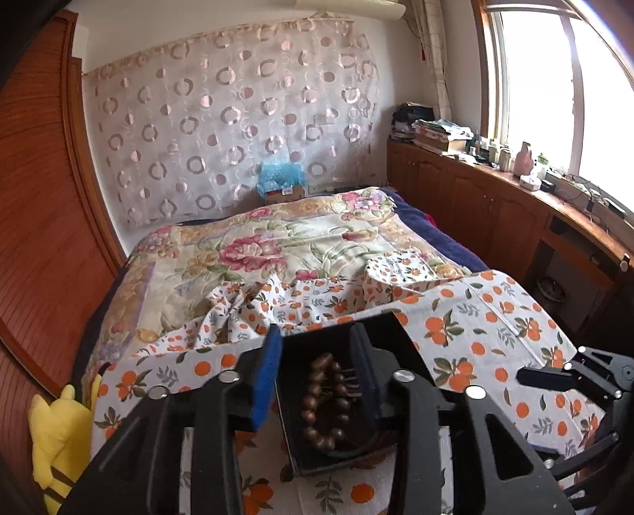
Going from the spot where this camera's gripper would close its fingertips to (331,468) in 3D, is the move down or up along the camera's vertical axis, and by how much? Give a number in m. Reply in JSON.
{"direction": "down", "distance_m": 0.102}

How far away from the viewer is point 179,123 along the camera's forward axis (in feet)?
4.377

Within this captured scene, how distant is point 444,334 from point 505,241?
1224 mm

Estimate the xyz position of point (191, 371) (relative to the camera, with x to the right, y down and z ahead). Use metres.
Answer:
(-0.150, 0.123, 0.247)

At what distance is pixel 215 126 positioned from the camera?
4.773 feet

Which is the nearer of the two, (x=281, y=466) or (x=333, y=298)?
(x=281, y=466)

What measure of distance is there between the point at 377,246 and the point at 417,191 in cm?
110.9

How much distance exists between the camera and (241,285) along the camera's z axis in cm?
78.6

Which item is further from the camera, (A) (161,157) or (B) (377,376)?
(A) (161,157)

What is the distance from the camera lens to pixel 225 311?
65.2cm

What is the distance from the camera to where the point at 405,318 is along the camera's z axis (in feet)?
0.974

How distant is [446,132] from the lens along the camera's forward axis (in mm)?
1229

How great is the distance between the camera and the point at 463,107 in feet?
4.386

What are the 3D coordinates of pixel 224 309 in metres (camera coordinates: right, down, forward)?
(-0.258, 0.114, 0.645)

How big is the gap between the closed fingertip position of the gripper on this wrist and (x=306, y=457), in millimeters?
136

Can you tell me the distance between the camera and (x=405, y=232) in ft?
3.362

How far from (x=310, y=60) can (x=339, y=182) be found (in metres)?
1.077

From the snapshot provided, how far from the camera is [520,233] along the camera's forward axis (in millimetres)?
947

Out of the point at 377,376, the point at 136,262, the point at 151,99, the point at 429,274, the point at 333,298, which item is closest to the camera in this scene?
the point at 377,376

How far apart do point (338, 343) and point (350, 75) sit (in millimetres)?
2028

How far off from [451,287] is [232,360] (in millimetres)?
321

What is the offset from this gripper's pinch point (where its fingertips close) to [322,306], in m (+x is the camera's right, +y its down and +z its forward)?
(0.018, 0.068, 0.549)

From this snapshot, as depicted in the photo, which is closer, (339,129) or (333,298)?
(333,298)

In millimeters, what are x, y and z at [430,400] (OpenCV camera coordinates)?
(35, 40, 61)

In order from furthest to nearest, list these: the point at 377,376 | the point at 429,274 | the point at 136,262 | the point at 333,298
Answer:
the point at 136,262 > the point at 429,274 > the point at 333,298 > the point at 377,376

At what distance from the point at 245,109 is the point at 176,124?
0.529 metres

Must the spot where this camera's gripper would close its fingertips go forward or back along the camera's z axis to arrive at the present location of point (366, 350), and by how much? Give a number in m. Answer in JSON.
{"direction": "back", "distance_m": 0.038}
